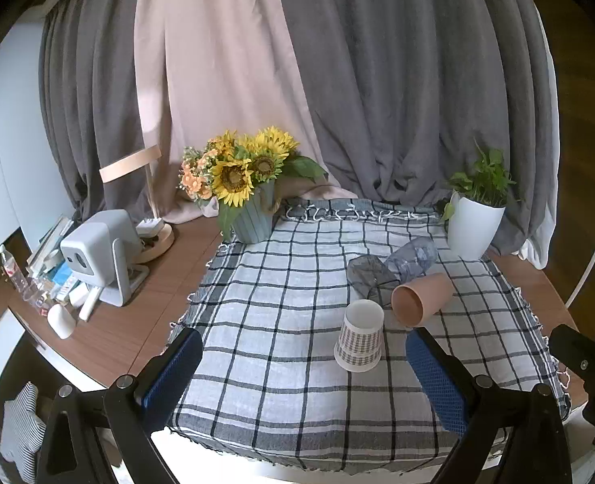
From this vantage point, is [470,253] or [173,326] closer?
[173,326]

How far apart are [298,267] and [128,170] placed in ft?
1.499

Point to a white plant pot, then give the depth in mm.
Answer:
[472,227], 451 mm

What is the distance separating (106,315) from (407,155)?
817mm

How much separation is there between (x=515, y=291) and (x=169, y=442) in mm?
708

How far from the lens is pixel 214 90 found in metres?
0.529

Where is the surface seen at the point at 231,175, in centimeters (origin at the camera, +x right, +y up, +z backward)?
(-12.7, 12.9, -45.6)

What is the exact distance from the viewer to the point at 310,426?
0.250 meters

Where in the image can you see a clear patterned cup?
[413,257]

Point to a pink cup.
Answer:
(420, 298)

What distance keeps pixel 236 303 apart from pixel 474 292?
47.8 cm

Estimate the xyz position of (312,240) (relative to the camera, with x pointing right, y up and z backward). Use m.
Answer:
(0.036, 0.003, -0.604)

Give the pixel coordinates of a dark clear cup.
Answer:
(369, 275)

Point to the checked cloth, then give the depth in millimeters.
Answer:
(266, 308), 431 millimeters

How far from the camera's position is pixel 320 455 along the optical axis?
0.215 meters

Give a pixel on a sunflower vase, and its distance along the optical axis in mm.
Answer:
(253, 219), 570 mm

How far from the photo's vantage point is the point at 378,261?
17.41 inches

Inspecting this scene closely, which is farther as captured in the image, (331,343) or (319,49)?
(319,49)

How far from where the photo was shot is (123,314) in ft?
1.414

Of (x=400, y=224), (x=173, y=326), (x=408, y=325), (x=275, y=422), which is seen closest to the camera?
(x=275, y=422)

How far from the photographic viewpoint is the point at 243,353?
0.353m

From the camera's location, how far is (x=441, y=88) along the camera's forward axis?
1.491ft

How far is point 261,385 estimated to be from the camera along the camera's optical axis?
1.006 feet
